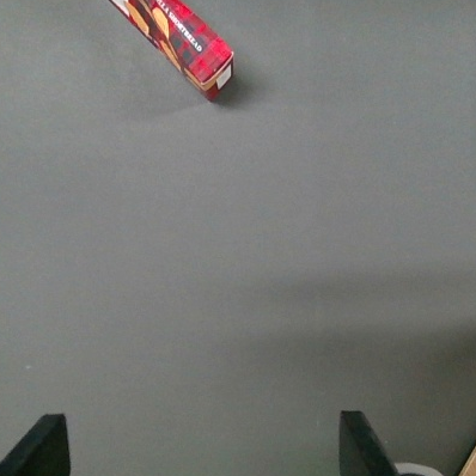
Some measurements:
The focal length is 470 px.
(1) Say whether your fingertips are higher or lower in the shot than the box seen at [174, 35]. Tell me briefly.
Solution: The fingertips are lower in the shot.
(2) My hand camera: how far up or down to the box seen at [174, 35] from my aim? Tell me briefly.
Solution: Offset is 221 millimetres up.
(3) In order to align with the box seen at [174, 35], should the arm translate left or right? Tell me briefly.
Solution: Going by the photo, left.
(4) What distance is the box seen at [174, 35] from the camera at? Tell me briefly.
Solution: The depth is 427 millimetres.
